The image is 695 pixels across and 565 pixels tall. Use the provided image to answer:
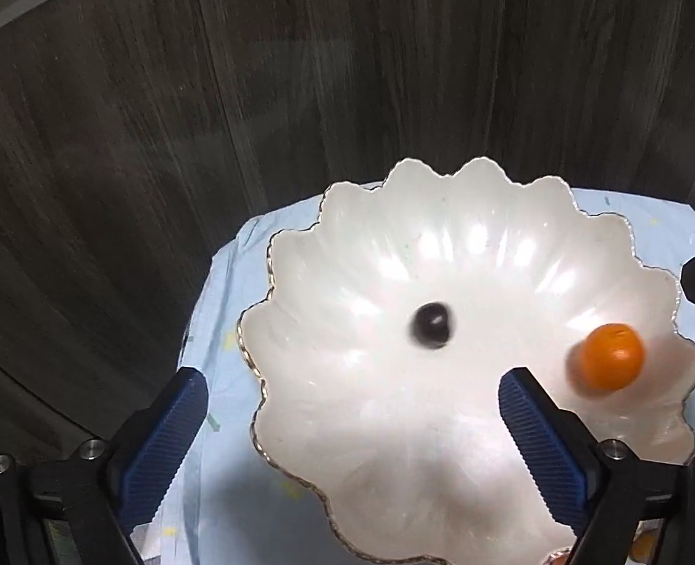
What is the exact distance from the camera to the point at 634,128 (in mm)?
366

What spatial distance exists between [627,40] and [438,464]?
51.3cm

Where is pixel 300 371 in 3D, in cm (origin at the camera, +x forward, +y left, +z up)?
(21.6, 2.8, -5.2)

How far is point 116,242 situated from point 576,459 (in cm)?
41.2

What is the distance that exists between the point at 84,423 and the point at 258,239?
44.3 centimetres

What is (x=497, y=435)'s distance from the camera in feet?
0.678

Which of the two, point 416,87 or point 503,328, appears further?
point 416,87

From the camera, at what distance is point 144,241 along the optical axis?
0.365 metres

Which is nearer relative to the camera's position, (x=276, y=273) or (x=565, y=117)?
(x=276, y=273)

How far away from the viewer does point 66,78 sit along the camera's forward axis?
21.5 cm

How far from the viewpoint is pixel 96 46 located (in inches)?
8.45

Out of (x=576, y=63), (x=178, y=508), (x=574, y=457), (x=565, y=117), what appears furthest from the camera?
(x=565, y=117)

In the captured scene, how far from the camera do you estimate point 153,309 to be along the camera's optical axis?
42.7 centimetres

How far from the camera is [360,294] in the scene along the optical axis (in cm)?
26.7

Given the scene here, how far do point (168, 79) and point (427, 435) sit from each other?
1.141ft

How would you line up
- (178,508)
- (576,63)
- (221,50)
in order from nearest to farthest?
(178,508) → (221,50) → (576,63)

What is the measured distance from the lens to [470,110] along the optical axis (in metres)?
0.542

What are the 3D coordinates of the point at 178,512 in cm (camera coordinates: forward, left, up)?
(18.5, 10.4, -14.2)

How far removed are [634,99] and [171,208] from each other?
58.1 centimetres

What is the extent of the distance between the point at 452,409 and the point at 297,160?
32.4cm

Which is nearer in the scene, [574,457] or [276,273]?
[574,457]

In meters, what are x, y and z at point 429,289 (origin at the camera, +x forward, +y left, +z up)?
(0.280, -0.062, -0.006)

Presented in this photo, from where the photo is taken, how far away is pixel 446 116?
519 millimetres
